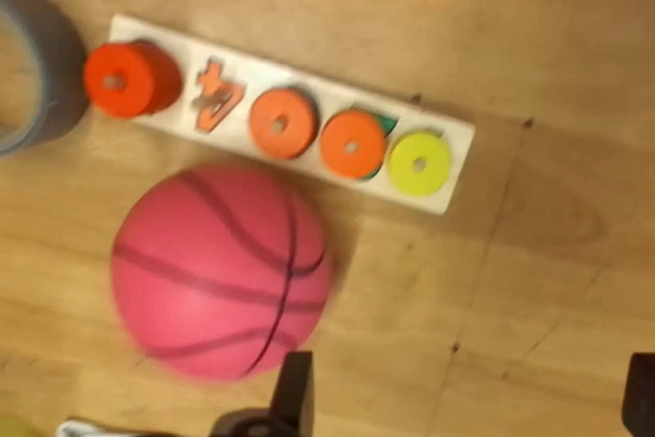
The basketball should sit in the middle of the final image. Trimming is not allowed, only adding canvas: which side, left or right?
left

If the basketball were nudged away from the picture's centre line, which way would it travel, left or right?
left

